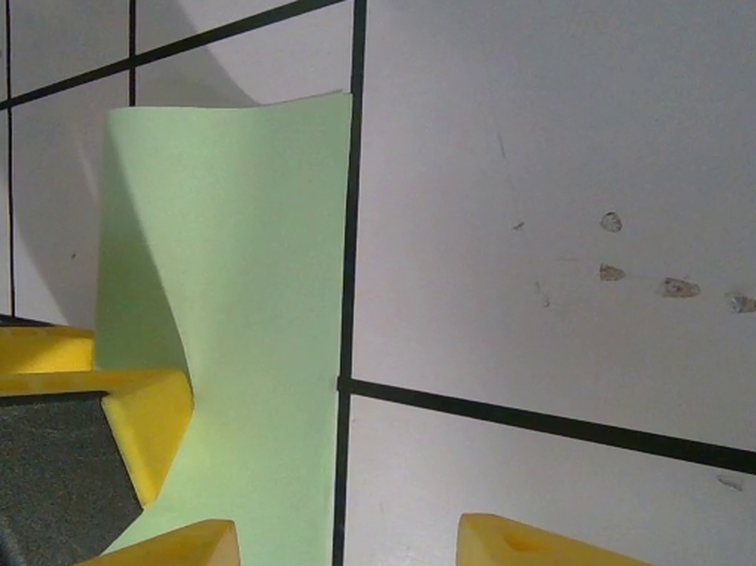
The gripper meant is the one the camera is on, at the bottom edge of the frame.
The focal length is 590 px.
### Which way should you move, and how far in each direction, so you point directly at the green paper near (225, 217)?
Left 3.5 cm and up 2.3 cm.

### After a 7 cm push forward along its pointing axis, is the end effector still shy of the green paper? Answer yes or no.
Yes.

